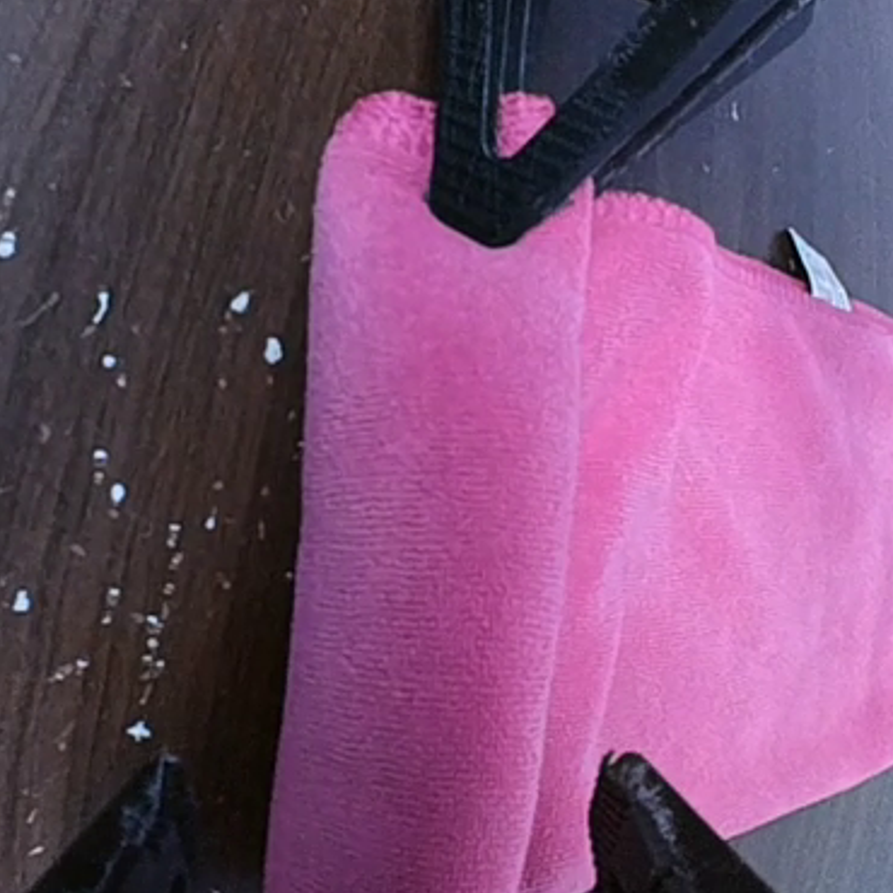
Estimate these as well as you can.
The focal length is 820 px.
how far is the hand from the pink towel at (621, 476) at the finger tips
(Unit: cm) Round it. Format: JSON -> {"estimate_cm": 8}
